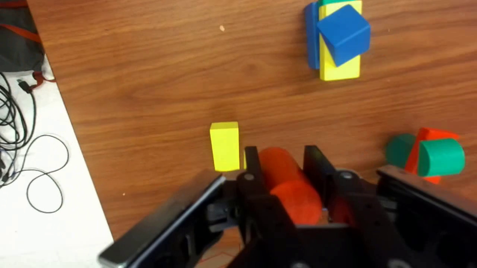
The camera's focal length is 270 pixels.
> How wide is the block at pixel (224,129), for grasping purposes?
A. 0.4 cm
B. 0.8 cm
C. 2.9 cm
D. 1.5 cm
C.
